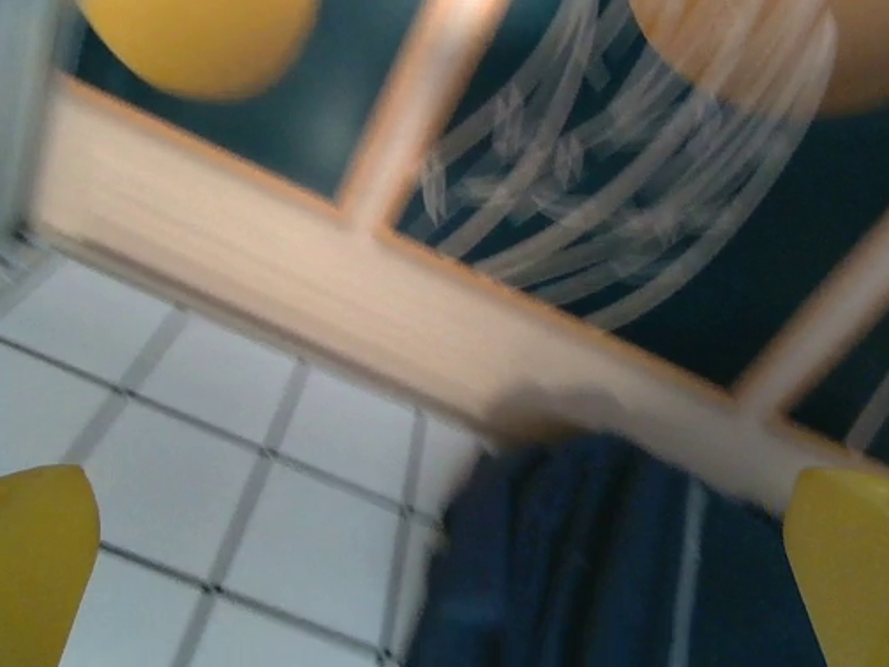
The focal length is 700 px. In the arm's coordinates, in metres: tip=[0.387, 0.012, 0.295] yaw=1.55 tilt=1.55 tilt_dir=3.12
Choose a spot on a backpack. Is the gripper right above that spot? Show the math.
Backpack: at (609, 562)
Where the gripper would land: below the picture
Gap right in the picture ≈ 0.211 m
Gap up in the picture ≈ 0.206 m
Picture right, in the arm's axes = (cos(yaw), sin(yaw)) = (cos(1.55), sin(1.55)) = (0.021, 1.000)
Picture up, in the arm's axes = (-sin(yaw), cos(yaw)) = (-1.000, 0.021)
Move = gap right × picture right + gap up × picture up = 0.211 × (0.021, 1.000) + 0.206 × (-1.000, 0.021) = (-0.202, 0.215) m
New position = tip + move = (0.387, 0.012) + (-0.202, 0.215) = (0.185, 0.227) m
Distance to move = √((-0.202)² + 0.215²) = 0.295 m
Lined up (within 0.02 m)? 0.295 ≥ 0.02, so no
